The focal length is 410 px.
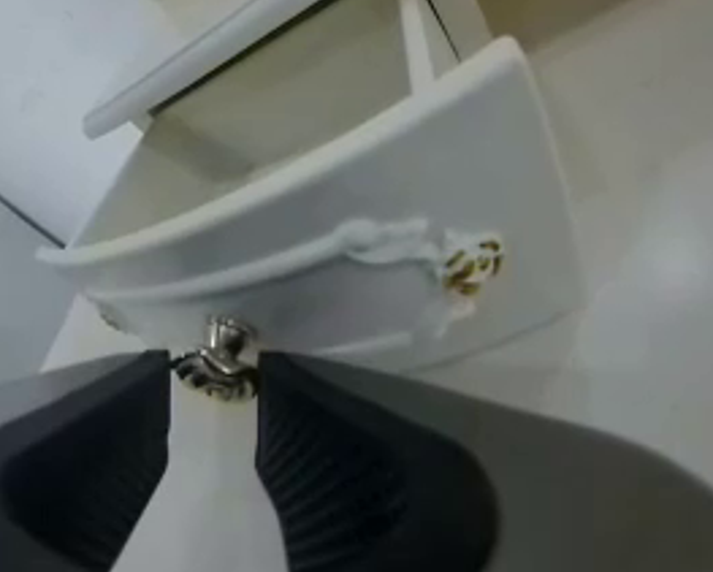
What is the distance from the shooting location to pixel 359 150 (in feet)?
0.22

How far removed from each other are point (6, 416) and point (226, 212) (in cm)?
6.3

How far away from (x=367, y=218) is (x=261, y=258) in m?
0.03

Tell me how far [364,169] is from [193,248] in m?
0.05

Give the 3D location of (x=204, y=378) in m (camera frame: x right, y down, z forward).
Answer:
(-0.041, 0.028, 0.114)

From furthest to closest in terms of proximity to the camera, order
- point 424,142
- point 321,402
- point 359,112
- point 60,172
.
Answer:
point 60,172
point 359,112
point 321,402
point 424,142

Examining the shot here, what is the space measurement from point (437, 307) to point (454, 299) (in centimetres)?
2.0

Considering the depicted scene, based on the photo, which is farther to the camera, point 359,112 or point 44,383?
point 359,112

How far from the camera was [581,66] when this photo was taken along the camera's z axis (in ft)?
0.50

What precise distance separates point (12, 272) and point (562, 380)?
0.92 metres

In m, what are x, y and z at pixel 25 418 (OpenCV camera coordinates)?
(-0.057, 0.029, 0.062)

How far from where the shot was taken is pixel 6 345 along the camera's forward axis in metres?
0.65

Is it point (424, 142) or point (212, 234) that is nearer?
point (424, 142)

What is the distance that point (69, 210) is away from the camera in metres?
0.62

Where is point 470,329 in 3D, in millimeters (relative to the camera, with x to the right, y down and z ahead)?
(33, 13, 130)

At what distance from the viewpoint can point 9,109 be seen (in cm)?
39.6

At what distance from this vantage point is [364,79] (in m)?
0.14

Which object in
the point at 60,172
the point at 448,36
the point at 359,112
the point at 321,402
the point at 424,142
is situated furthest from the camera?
the point at 60,172

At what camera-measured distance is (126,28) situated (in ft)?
0.95

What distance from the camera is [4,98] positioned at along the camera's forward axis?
37.7cm

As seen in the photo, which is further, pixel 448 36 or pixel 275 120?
pixel 275 120

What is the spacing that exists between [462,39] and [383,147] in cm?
9.9

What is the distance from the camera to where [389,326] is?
11.9 centimetres
